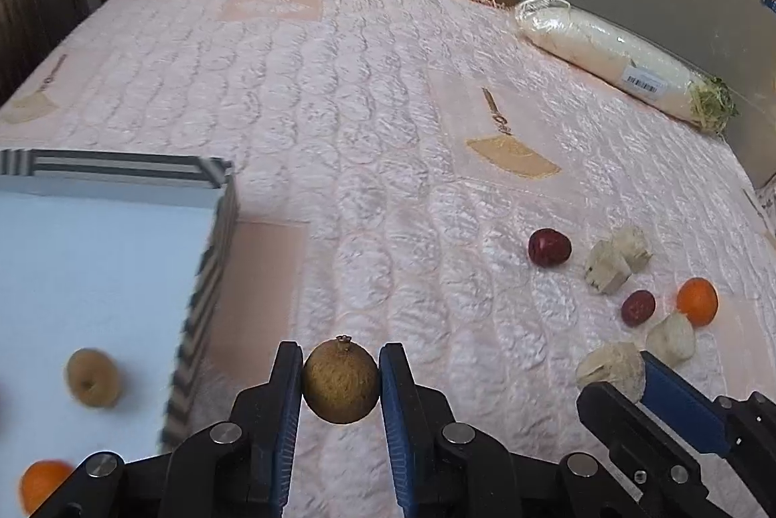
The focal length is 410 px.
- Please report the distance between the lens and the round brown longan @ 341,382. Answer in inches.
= 4.2
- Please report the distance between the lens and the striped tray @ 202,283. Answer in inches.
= 6.1
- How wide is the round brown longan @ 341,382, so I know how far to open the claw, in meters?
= 0.023
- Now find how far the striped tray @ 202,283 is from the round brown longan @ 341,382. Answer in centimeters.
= 7.6
